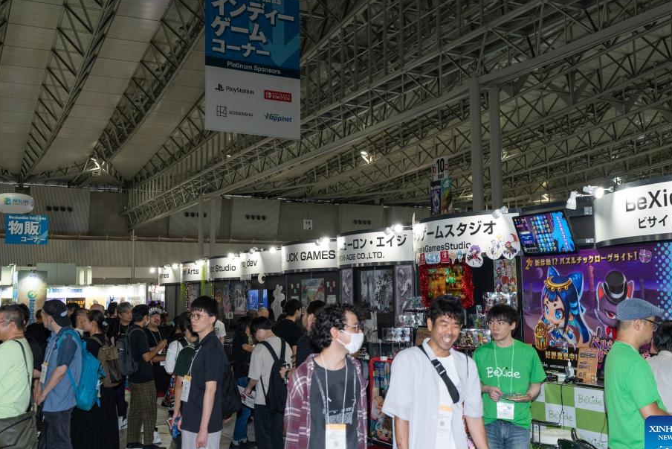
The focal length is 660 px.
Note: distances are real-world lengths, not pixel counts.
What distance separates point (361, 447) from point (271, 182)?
23093 mm

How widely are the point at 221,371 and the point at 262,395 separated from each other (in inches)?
56.6

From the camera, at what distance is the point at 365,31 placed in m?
12.5

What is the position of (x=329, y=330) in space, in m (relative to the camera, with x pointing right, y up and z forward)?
(-0.03, -0.46, 2.88)

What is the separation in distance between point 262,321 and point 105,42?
7847 millimetres

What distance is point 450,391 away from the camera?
288 cm

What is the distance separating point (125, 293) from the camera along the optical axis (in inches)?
861

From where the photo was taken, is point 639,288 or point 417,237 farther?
point 417,237

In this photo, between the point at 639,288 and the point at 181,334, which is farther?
the point at 181,334

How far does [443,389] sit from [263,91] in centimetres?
567

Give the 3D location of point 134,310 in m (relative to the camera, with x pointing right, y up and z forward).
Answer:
(-1.96, -0.84, 6.45)

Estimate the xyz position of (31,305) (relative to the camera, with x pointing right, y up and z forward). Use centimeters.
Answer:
(-731, -195, 1590)

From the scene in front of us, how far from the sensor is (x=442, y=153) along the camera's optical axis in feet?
68.7

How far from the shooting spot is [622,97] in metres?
15.7

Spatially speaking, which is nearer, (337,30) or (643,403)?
(643,403)

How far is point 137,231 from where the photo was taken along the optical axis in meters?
27.0

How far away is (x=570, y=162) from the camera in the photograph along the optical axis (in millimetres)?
23238

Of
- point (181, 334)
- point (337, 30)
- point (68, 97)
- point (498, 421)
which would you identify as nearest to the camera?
point (498, 421)

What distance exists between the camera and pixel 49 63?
13265 mm

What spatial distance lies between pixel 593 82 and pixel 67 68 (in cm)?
1151

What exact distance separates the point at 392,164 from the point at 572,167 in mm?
6295

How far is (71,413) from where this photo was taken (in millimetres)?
5164

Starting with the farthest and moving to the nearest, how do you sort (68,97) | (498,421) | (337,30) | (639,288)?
(68,97)
(337,30)
(639,288)
(498,421)
